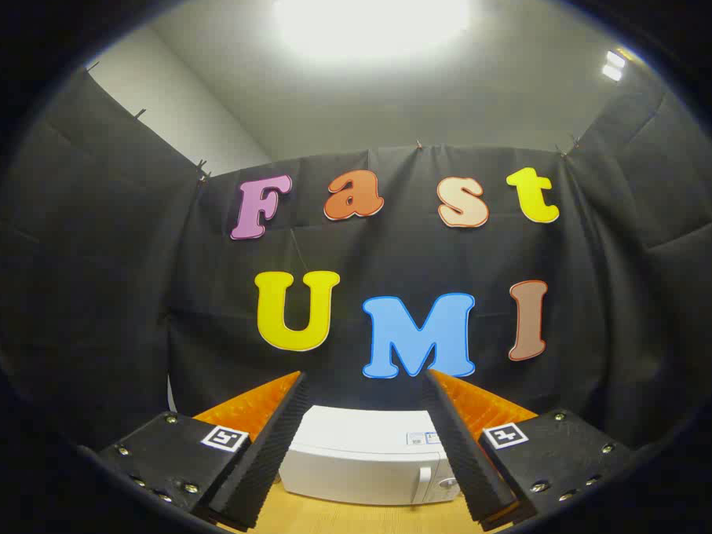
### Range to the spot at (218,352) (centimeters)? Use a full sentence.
The distance between the lens and the spot at (218,352) is 81.1 cm.

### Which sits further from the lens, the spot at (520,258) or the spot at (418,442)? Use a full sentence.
In this photo, of the spot at (418,442) and the spot at (520,258), the more distant one is the spot at (520,258).

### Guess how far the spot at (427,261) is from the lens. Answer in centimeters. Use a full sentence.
Looking through the camera, the spot at (427,261) is about 77.2 cm away.

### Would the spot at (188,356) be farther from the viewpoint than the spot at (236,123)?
No.

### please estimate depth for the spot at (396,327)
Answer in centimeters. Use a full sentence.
From the lens, the spot at (396,327) is about 73.7 cm away.

